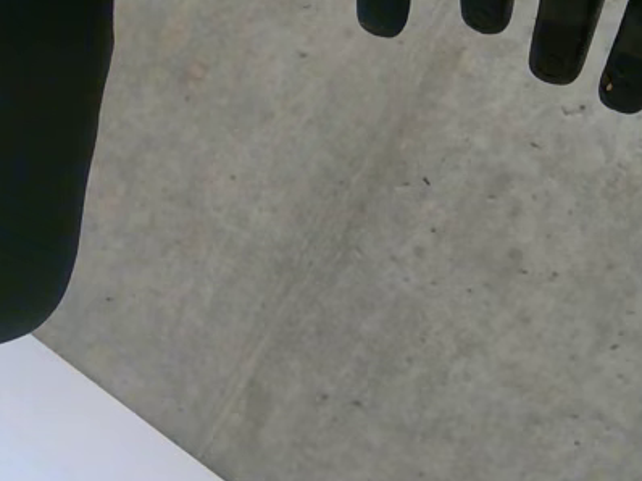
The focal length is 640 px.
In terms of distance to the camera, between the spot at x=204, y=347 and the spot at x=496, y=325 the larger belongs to the spot at x=204, y=347.
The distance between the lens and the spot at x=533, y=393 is 668 millimetres.
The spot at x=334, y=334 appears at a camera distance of 742 millimetres.
